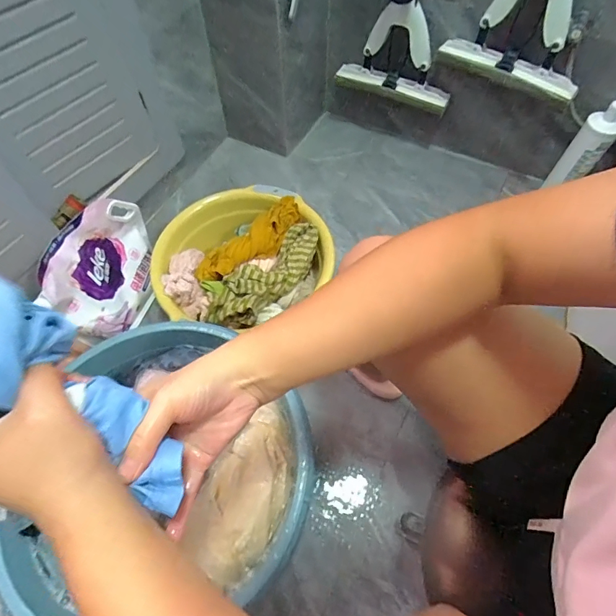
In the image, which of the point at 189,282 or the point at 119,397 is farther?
the point at 189,282

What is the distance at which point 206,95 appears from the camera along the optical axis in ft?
3.404

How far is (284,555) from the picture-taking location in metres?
0.515

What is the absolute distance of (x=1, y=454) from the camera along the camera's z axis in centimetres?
21.3

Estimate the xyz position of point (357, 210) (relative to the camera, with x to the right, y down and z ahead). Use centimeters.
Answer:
(13.1, -25.9, 104.0)

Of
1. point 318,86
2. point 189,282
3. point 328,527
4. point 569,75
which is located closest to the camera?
point 328,527

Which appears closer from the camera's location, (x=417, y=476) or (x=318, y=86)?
(x=417, y=476)

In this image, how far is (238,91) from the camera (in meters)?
1.021

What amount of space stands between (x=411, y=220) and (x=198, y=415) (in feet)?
2.991

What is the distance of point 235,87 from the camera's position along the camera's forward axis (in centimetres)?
101.4

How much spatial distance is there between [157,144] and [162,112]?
0.078 m

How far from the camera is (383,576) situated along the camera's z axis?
64.8cm

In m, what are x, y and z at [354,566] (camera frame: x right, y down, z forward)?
(0.077, 0.431, 0.653)

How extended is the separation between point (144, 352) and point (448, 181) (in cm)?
92.5

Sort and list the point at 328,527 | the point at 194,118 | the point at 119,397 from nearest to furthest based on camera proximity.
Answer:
the point at 119,397
the point at 328,527
the point at 194,118

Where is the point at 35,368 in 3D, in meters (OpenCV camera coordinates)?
(-0.168, 0.037, 0.240)

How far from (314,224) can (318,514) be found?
0.560m

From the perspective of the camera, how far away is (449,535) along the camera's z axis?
19.59 inches

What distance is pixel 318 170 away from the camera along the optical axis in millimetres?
1102

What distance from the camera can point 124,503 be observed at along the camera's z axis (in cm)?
23.5

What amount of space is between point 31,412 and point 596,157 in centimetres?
118.5

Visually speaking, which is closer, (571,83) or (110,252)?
(110,252)

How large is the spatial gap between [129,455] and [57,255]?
1.902 ft
